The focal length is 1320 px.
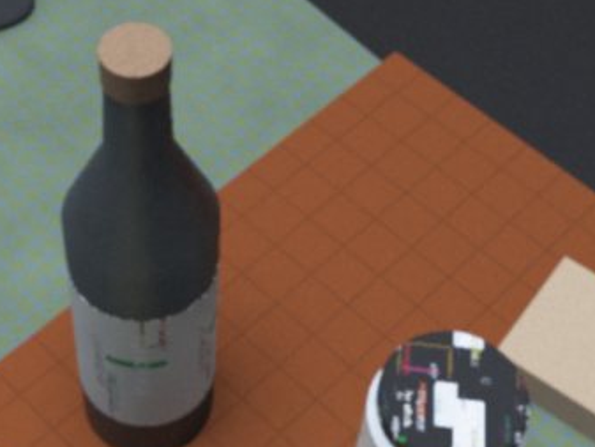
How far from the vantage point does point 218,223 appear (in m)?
0.622

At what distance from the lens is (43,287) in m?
0.815

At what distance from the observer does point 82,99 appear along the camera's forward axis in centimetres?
90.3

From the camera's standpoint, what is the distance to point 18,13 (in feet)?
3.059

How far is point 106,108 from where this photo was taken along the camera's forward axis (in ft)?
1.799

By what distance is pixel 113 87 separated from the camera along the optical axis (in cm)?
53.0

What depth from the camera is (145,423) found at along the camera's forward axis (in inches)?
28.31

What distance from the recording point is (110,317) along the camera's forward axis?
0.633 meters
